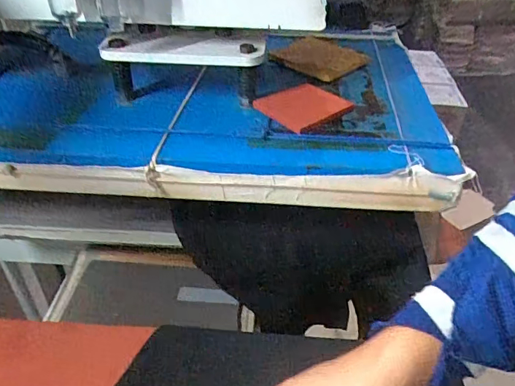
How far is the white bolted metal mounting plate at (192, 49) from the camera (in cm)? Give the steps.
Opposite edges: (100, 45), (266, 51)
Actual size ~ 18.3 cm
Size in pixels = sqrt((266 - 100)**2 + (51 - 45)**2) = 166 px
Focal length ~ 460 px
Distance from the camera = focal length * actual size / size in pixels = 460 * 18.3 / 166 = 50.7 cm
